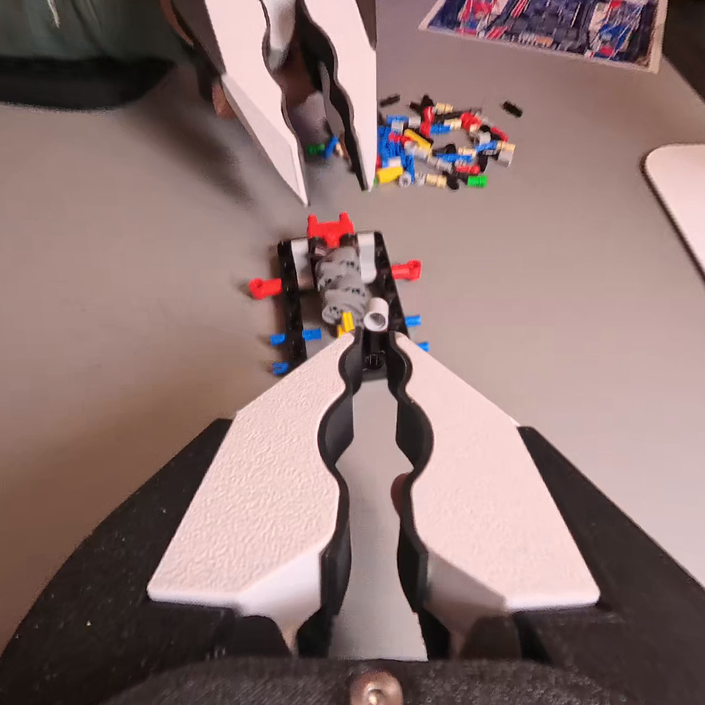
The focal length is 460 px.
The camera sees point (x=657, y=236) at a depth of 26.1 cm.
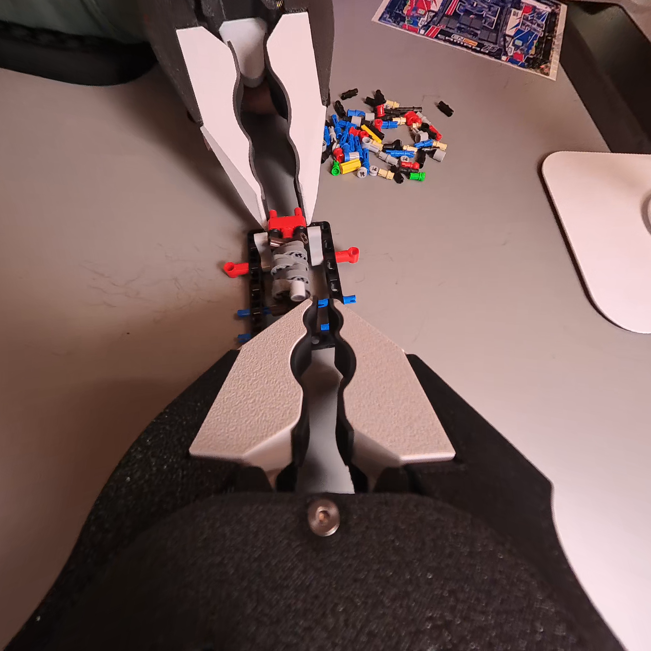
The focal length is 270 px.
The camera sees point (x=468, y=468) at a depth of 6.1 cm.
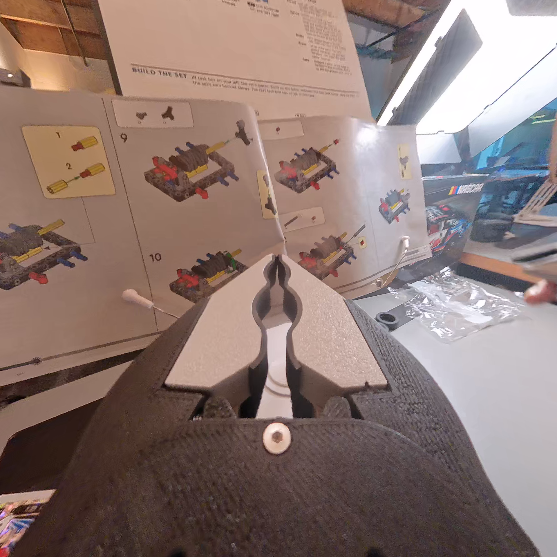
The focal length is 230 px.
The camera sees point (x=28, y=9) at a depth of 352.9 cm.
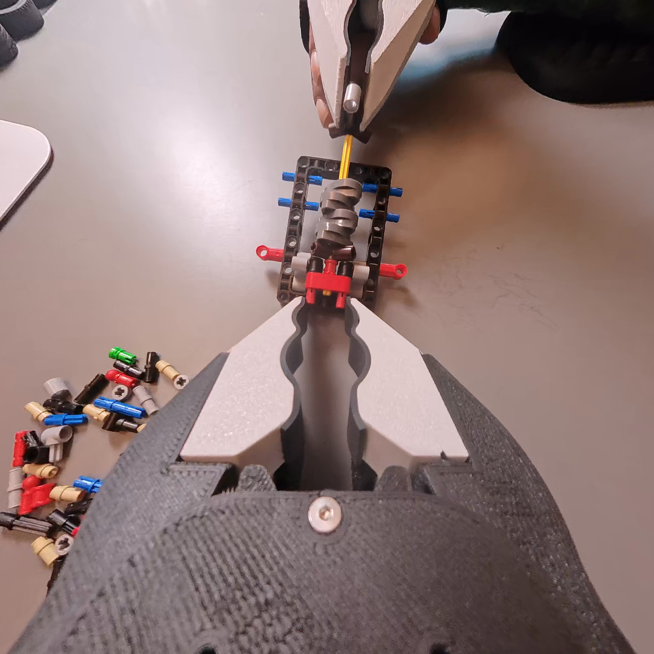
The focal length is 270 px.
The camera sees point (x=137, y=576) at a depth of 4.3 cm.
